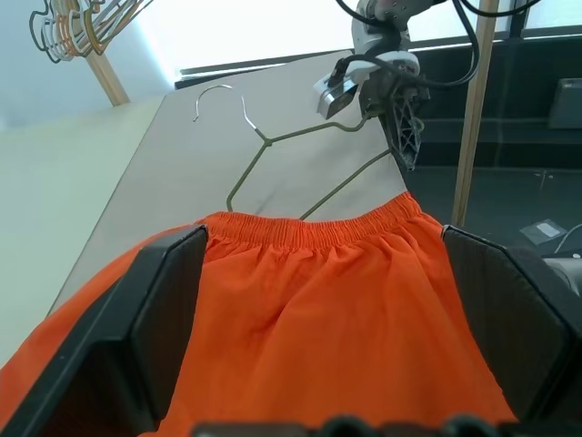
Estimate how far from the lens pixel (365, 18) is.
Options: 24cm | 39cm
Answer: 39cm
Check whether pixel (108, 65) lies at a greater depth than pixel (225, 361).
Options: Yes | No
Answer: Yes
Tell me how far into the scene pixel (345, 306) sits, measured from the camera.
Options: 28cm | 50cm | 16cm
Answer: 28cm
